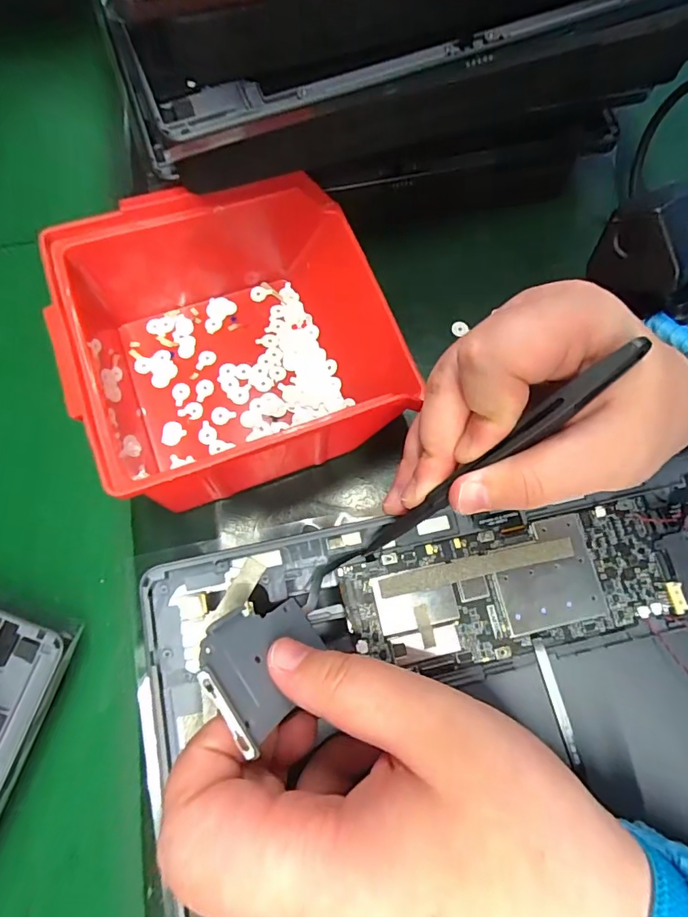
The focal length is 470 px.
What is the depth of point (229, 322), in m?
0.186
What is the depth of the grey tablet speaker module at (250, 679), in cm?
14.6
